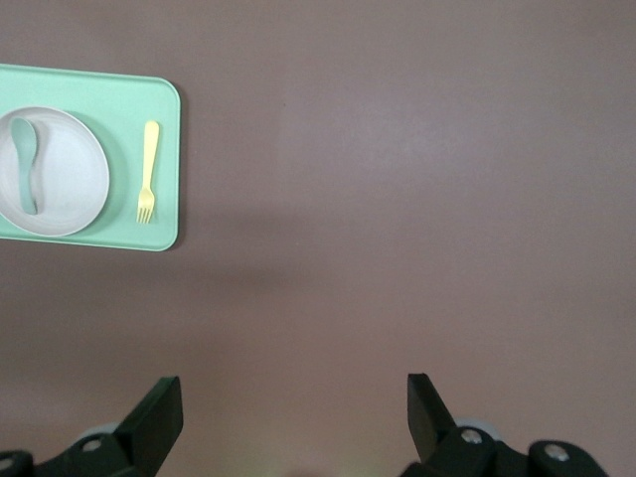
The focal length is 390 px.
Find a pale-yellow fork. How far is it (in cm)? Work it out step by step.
Position in the image: (149, 170)
Edge pixels: (144, 223), (153, 120)
Span in pixels = √((153 − 144)² + (223 − 120)²) = 103 px
Actual span ≈ 16.1 cm
Distance from the camera = focal length × actual span ÷ span in pixels = 390 × 16.1 ÷ 103 = 61.0 cm
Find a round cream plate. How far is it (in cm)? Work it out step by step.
Position in the image: (71, 179)
Edge pixels: (55, 108), (55, 237)
Span in pixels = 237 − 108 = 129 px
Actual span ≈ 20.0 cm
Distance from the camera = focal length × actual span ÷ span in pixels = 390 × 20.0 ÷ 129 = 60.5 cm
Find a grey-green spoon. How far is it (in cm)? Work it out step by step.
Position in the image: (24, 164)
Edge pixels: (21, 118), (34, 213)
Span in pixels = √((34 − 21)² + (213 − 118)²) = 96 px
Actual span ≈ 14.5 cm
Distance from the camera = focal length × actual span ÷ span in pixels = 390 × 14.5 ÷ 96 = 58.9 cm
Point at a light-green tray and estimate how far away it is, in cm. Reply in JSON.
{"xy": [130, 234], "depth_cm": 62.0}
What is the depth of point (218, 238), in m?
0.622
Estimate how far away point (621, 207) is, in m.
0.601
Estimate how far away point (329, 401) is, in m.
0.670
